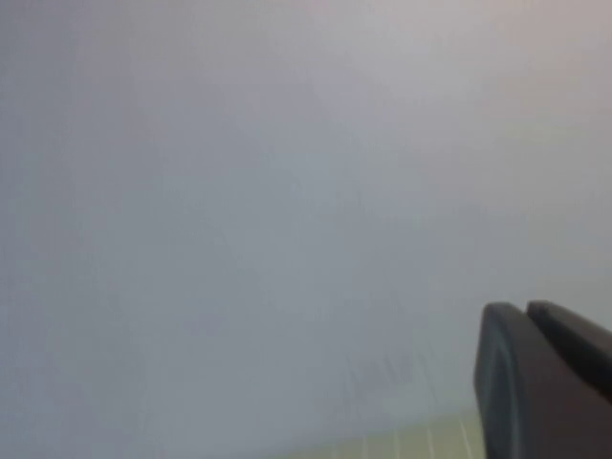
Is point (72, 57) less than 49 cm out from the lens? Reply YES or NO.
Answer: NO.
If you measured from the camera, would point (524, 20) or point (191, 297) be closer?
Answer: point (524, 20)
Camera distance of point (425, 78), in cm? No need to be exact.
Answer: 67
